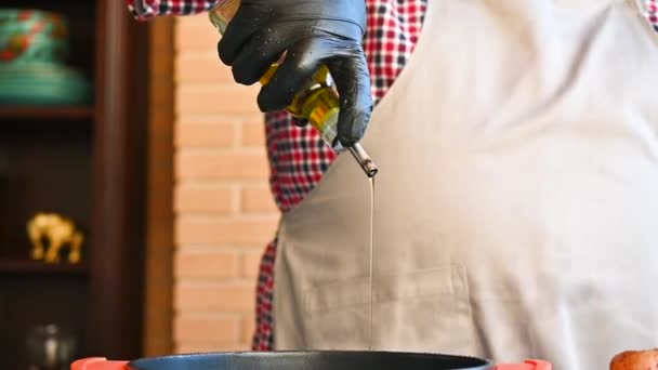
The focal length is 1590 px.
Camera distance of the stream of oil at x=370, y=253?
The stream of oil at x=370, y=253 sits about 5.5 feet away.
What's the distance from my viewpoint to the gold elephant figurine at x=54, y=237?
Close to 9.3 feet.
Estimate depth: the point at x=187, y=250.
Estimated at 9.0 feet.
